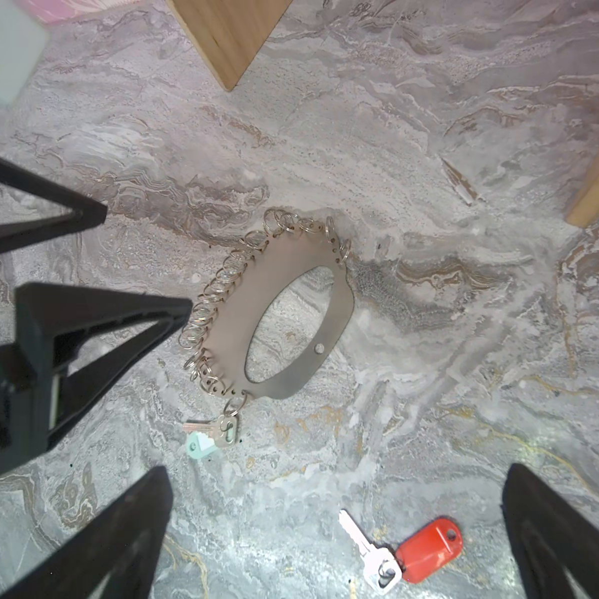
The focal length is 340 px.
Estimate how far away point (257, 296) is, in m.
0.313
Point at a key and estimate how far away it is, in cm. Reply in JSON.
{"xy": [380, 566], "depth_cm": 22.8}
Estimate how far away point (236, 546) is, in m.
0.259
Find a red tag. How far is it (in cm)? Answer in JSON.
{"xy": [433, 545], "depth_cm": 22.3}
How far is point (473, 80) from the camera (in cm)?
31.6
